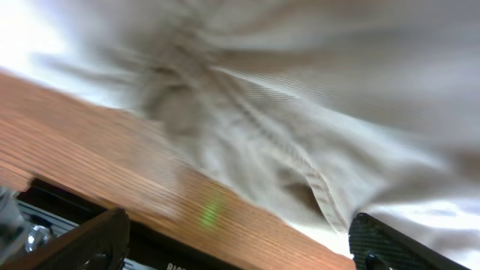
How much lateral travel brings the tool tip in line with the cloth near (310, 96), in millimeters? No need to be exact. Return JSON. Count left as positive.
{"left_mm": -25}

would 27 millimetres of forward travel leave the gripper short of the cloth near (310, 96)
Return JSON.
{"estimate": false}

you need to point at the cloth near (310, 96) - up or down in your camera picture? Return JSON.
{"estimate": "up"}

